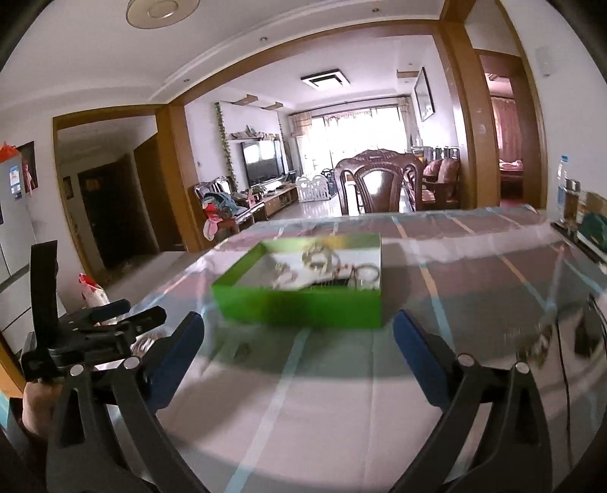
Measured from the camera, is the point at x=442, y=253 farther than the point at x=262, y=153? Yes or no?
No.
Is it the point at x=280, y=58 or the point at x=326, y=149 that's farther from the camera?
point at x=326, y=149
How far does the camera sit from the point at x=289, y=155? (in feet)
19.3
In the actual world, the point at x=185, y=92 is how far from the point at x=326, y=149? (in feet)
12.9
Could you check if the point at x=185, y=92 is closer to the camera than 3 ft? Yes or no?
No.
